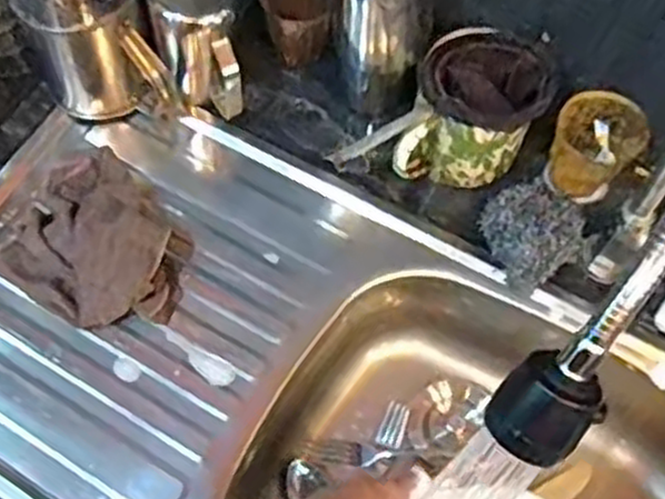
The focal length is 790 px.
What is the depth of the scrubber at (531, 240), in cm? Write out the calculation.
Edges: (492, 260), (576, 203)
Physical span ~ 8.7 cm
Apparent span = sqrt((576 - 492)**2 + (260 - 203)**2) = 102 px
Depth = focal length * physical span / apparent span = 790 * 8.7 / 102 = 67.4 cm
